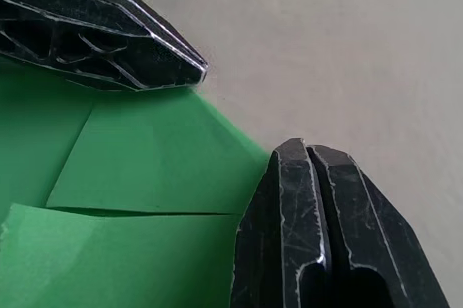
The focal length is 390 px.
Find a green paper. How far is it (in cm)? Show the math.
Location: (157, 152)
Edge pixels: (73, 149), (264, 152)
Size in the image = √((264 − 73)² + (152 − 149)²) = 191 px
Real size ≈ 5.1 cm
Distance = focal length × real size ÷ size in the image = 390 × 5.1 ÷ 191 = 10.4 cm
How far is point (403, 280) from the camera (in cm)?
5.7
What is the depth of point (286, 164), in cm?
7.7
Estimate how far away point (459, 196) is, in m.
0.099
